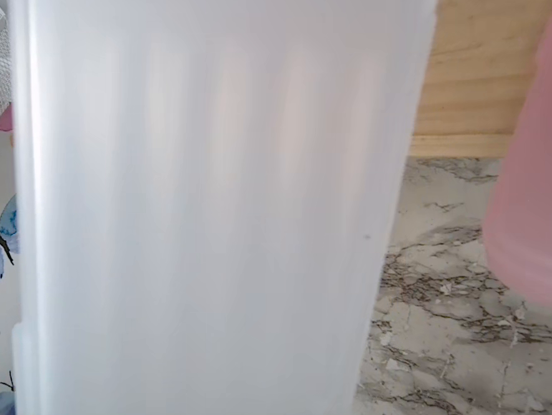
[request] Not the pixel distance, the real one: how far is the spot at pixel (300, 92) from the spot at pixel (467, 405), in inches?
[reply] 13.6
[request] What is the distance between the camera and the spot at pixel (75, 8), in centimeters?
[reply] 6.2
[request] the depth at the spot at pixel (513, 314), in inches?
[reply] 14.8
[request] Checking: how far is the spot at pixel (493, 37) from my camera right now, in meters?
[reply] 0.251
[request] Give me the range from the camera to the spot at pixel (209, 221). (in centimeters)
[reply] 7.3
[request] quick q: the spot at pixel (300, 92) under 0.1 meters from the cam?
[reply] Yes.
